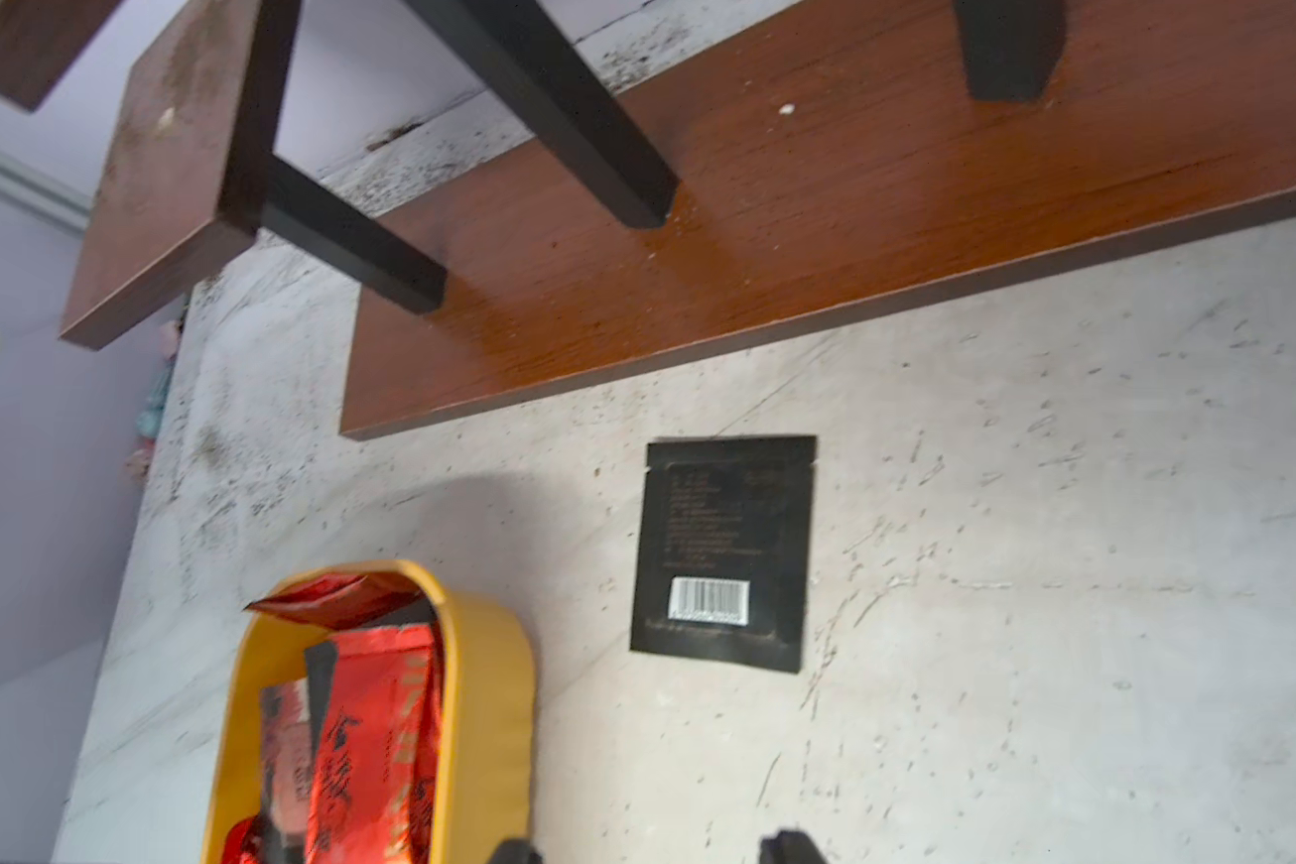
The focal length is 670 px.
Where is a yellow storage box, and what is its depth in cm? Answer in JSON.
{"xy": [481, 803], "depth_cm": 26.6}
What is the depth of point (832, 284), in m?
0.266
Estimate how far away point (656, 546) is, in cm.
29.8
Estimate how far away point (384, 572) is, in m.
0.295
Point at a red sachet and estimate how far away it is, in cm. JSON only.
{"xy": [369, 787], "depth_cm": 25.5}
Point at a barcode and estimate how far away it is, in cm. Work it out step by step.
Position in the image: (706, 600)
Endpoints: (668, 598), (749, 603)
Size in pixels = sqrt((749 - 668)^2 + (603 - 598)^2) = 81 px
True size ≈ 3.5 cm
Distance from the camera = focal length * true size / size in pixels = 670 * 3.5 / 81 = 29.0 cm
